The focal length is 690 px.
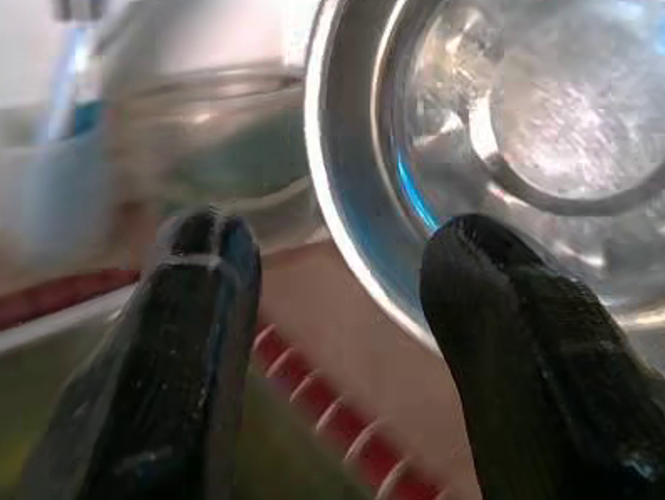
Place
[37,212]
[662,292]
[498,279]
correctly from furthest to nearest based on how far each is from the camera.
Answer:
[37,212], [662,292], [498,279]

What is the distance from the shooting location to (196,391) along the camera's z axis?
0.206ft

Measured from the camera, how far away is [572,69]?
0.527 ft

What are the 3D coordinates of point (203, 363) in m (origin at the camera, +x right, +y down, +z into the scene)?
(-0.012, 0.011, 0.065)

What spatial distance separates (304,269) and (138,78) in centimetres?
16.0

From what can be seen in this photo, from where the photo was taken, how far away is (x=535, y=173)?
16.9 cm

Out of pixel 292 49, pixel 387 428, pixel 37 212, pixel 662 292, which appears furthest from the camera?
pixel 292 49

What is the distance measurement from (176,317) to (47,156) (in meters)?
0.299

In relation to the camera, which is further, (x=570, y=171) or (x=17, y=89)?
(x=17, y=89)

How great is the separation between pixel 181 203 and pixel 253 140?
0.050 meters

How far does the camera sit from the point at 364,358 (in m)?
0.324

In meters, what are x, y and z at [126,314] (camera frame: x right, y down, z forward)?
(-0.023, 0.007, 0.075)

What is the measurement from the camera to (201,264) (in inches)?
3.12

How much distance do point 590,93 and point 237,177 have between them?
222 mm

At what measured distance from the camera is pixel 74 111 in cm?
33.1

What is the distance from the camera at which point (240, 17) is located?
439mm

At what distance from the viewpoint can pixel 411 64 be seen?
0.173 meters

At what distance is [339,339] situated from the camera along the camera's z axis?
0.336 metres

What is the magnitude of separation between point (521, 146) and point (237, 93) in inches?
9.72

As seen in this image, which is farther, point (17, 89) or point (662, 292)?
point (17, 89)

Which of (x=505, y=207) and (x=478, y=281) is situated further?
(x=505, y=207)

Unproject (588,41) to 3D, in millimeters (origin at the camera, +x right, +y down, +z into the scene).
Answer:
(60, -49, 158)

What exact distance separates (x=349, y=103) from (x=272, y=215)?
213 millimetres
